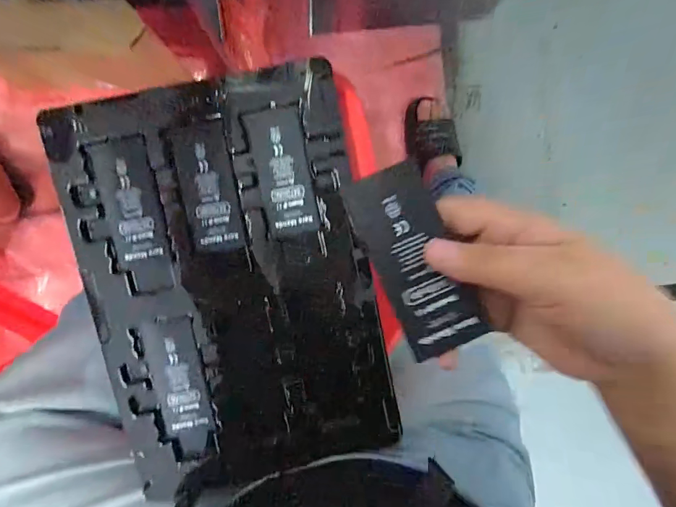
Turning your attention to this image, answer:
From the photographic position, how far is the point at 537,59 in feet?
2.992

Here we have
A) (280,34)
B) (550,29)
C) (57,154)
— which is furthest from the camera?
(550,29)

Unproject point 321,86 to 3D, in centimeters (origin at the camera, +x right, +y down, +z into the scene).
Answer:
(-1.3, -13.0, 32.0)

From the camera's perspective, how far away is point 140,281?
0.333m

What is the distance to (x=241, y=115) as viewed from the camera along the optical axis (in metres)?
0.322

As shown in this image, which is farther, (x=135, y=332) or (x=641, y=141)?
(x=641, y=141)

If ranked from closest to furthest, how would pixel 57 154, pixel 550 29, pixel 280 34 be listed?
pixel 57 154, pixel 280 34, pixel 550 29

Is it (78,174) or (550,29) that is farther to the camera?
(550,29)

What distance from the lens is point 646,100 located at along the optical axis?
92.4 centimetres

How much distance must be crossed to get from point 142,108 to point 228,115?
6.5 cm

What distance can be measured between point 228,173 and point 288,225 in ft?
0.206

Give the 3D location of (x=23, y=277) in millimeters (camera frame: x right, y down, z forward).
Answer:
(-692, 54, 904)

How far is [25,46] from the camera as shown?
1.842 ft

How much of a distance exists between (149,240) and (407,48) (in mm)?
718

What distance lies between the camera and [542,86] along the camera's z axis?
0.923 meters

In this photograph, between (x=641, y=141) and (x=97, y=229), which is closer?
(x=97, y=229)

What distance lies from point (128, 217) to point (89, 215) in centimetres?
3.0

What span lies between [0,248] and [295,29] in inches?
29.73

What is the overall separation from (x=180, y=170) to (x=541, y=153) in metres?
0.852

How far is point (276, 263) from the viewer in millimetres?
339

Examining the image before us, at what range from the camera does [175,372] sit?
13.53 inches

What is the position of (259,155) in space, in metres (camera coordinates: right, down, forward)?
(-0.062, -0.078, 0.328)

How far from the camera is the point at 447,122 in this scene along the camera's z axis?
0.812m
